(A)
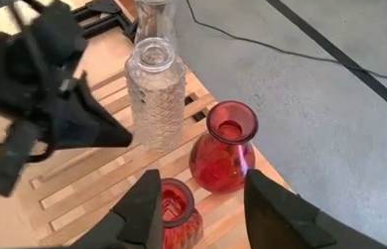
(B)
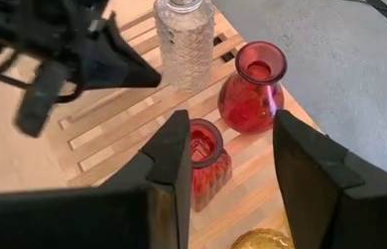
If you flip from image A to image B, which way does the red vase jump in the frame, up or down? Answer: up
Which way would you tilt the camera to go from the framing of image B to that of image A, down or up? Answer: up
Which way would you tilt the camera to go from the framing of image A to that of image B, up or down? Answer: down
